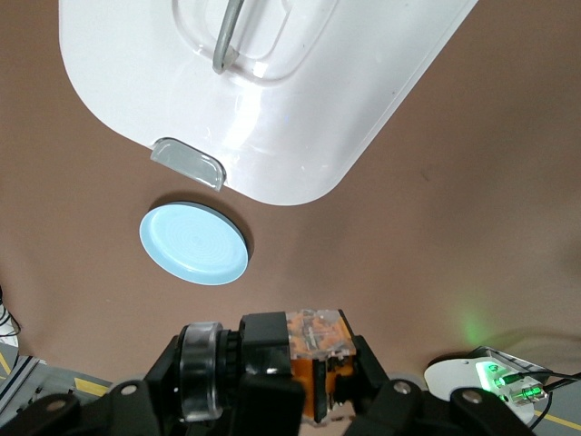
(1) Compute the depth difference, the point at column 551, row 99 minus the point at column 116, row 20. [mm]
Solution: About 132 millimeters.
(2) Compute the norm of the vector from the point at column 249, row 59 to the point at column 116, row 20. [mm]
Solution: I get 94 millimeters.
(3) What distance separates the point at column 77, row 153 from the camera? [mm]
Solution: Its depth is about 525 millimeters.
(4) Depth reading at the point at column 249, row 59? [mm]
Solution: About 244 millimeters.
